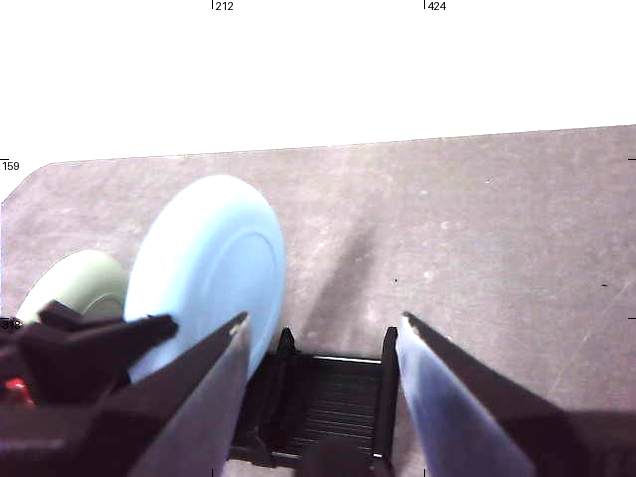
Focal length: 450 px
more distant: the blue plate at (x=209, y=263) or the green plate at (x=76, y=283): green plate
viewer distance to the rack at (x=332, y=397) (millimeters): 471
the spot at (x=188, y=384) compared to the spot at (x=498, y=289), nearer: spot at (x=188, y=384)
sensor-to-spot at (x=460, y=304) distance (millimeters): 516
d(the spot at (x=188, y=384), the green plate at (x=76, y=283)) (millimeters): 390
